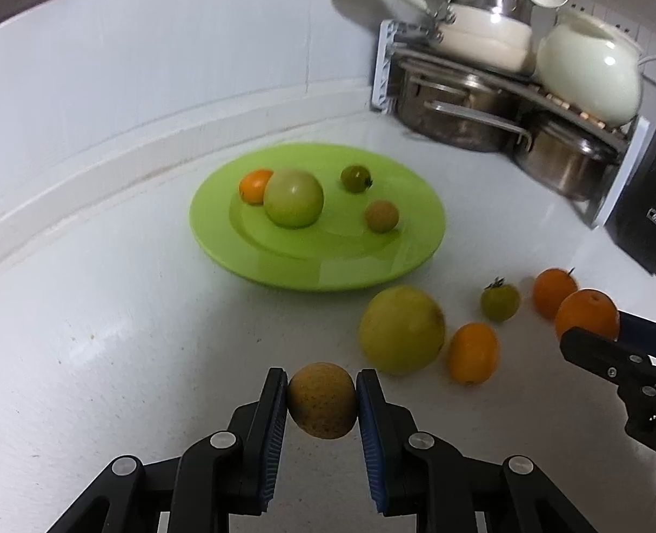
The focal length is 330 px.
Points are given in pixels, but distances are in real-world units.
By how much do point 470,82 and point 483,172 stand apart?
4.93 inches

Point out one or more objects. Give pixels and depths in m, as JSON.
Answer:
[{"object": "green plate", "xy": [412, 262], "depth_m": 0.230}, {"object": "small brownish fruit", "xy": [321, 401], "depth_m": 0.103}]

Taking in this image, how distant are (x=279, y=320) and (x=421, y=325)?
93 mm

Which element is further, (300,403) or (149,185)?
(149,185)

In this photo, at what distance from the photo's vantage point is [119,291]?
0.720ft

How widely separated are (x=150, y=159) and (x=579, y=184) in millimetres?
565

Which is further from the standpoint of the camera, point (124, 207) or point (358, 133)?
point (358, 133)

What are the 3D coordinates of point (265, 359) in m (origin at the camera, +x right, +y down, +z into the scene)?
(-0.037, 0.055, 0.190)

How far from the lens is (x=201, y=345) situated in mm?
193

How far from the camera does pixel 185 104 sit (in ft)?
1.10

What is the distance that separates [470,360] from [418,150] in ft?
1.10

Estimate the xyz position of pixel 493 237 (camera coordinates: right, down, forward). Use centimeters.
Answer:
(15.9, -3.1, 29.2)

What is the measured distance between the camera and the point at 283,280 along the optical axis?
21.2cm

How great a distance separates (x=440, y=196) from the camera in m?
0.34

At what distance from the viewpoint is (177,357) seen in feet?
0.61

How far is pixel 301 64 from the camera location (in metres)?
0.41

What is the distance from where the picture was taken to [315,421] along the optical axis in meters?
0.10

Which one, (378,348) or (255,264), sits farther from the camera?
(255,264)
